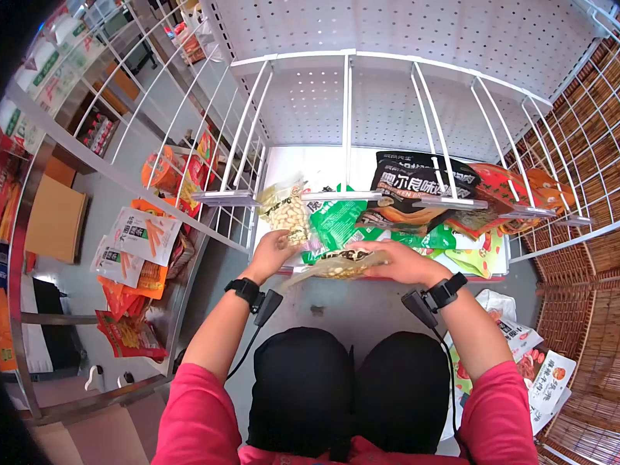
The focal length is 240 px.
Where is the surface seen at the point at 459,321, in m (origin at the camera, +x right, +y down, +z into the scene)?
(0.205, 0.125, 0.266)

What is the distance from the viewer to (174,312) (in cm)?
56.7

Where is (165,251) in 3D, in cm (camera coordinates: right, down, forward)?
(-36.1, 4.4, 51.0)

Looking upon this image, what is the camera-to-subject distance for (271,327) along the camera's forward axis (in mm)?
688

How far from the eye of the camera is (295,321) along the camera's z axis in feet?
2.25

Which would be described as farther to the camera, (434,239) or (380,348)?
(434,239)

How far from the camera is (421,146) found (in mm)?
578

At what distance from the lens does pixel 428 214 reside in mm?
343

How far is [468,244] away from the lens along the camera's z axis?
0.48 meters

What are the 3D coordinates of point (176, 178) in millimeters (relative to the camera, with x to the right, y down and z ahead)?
(-396, -159, 610)

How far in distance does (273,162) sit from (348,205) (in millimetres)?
252

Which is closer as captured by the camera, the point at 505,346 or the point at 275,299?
the point at 505,346

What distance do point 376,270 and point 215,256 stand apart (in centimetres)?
62.4

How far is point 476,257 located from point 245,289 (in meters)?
0.52

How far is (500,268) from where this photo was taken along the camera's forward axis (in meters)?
0.48

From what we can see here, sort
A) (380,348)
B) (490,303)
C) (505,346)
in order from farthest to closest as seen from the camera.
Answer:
(490,303), (380,348), (505,346)

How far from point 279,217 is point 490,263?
54.4 cm

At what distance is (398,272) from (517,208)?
20.1cm

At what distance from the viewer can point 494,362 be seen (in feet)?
0.71

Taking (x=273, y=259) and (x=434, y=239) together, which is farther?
(x=434, y=239)

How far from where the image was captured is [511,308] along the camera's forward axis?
56.0 cm

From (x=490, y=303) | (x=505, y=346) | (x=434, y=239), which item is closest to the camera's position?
(x=505, y=346)

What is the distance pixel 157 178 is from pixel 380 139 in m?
0.64
